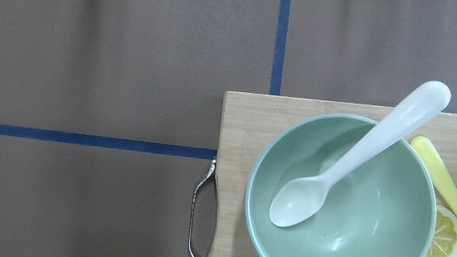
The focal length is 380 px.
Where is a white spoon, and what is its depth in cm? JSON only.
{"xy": [301, 197], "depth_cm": 31.4}
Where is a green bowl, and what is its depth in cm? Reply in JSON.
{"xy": [363, 244], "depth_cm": 31.4}
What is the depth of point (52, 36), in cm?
37.0
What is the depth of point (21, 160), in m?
0.36
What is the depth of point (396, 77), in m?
0.37
